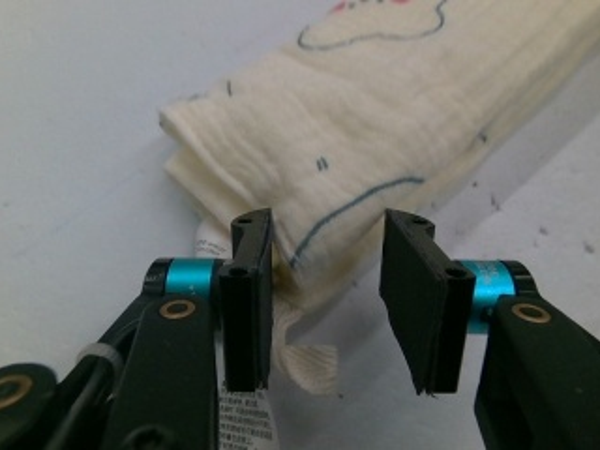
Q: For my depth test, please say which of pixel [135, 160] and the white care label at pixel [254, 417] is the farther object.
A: Pixel [135, 160].
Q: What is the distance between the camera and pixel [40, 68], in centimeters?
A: Around 15.4 centimeters.
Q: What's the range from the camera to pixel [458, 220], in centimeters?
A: Around 13.3 centimeters.
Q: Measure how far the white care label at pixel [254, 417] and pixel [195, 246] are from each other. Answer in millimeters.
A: Around 47 millimeters.
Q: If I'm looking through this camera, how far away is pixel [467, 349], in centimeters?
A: Around 10.2 centimeters.
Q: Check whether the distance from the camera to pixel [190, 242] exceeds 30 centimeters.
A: No.
